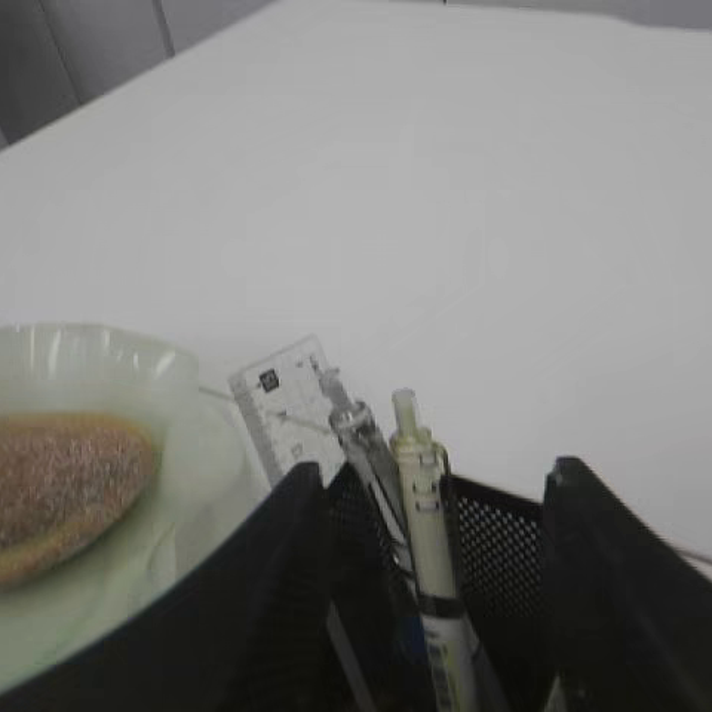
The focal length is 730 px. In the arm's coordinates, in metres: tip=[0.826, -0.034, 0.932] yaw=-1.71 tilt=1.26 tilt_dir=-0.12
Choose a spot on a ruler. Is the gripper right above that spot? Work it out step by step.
Ruler: at (291, 405)
Where the gripper would land: (452, 699)
Error right in the image: about -0.038 m
Error up in the image: about 0.052 m
Image right, in the arm's axes = (cos(yaw), sin(yaw)) = (cos(-1.71), sin(-1.71)) = (-0.139, -0.990)
Image up, in the arm's axes = (-sin(yaw), cos(yaw)) = (0.990, -0.139)
Move = error right * image right + error up * image up = -0.038 * (-0.139, -0.990) + 0.052 * (0.990, -0.139) = (0.057, 0.030) m
Target = tip + move = (0.826, -0.034) + (0.057, 0.030) = (0.883, -0.004) m
Distance to move = sqrt(0.057^2 + 0.030^2) = 0.064 m
Lined up (within 0.02 m)? 0.064 >= 0.02, so no
